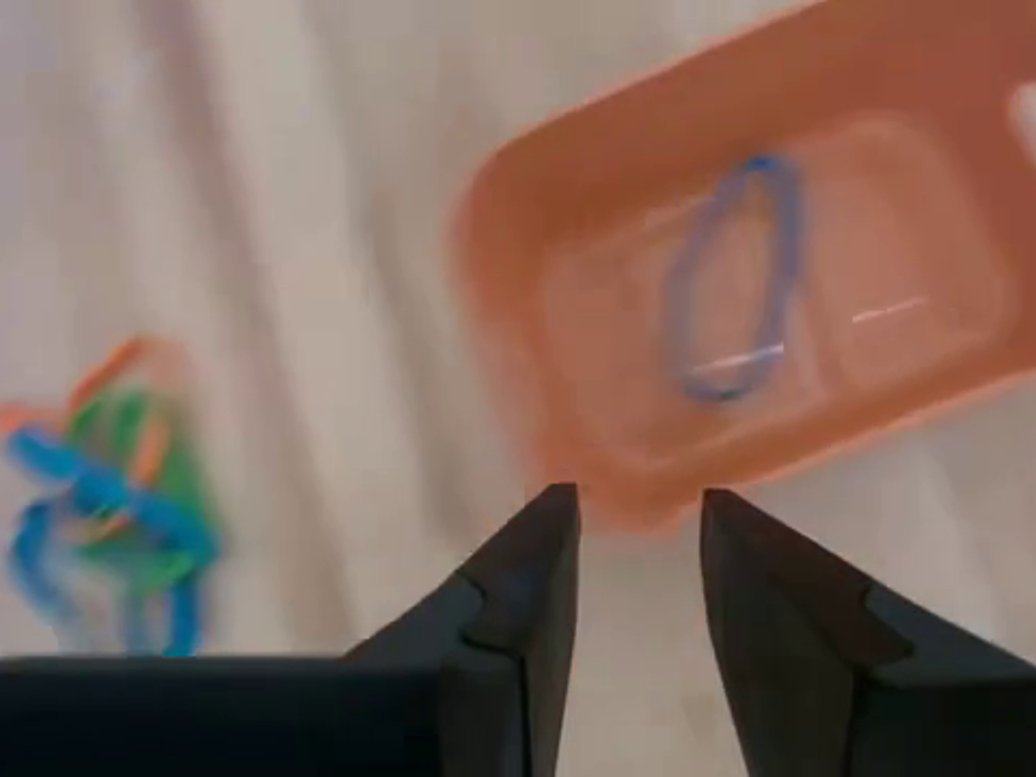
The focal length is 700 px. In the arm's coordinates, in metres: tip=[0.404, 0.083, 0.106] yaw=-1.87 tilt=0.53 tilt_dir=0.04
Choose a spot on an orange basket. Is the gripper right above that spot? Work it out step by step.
Orange basket: at (991, 270)
Where the gripper would land: (683, 500)
Offset right in the picture ~ 0.090 m
Offset up in the picture ~ 0.067 m
Picture right, in the arm's axes = (cos(yaw), sin(yaw)) = (cos(-1.87), sin(-1.87)) = (-0.295, -0.956)
Picture up, in the arm's axes = (-sin(yaw), cos(yaw)) = (0.956, -0.295)
Move = offset right * picture right + offset up * picture up = 0.090 * (-0.295, -0.956) + 0.067 * (0.956, -0.295) = (0.038, -0.106) m
Goal = tip + move = (0.404, 0.083) + (0.038, -0.106) = (0.442, -0.023) m
Distance to move = sqrt(0.038**2 + (-0.106)**2) = 0.113 m
Lined up (within 0.02 m)? 0.113 >= 0.02, so no
